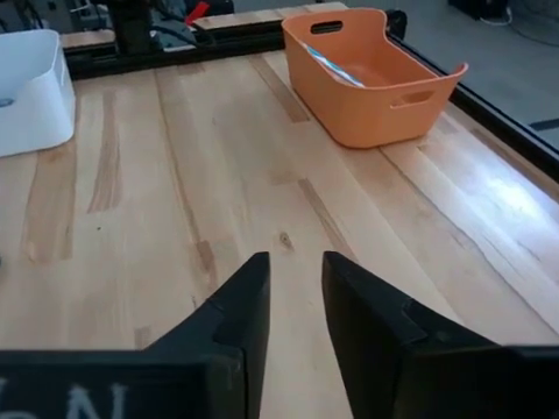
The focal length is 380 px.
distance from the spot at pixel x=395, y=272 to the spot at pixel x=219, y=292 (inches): 9.6
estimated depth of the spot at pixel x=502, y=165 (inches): 15.4
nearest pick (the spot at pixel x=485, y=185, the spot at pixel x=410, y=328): spot at pixel x=410, y=328
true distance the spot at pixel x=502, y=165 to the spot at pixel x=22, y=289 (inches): 17.8
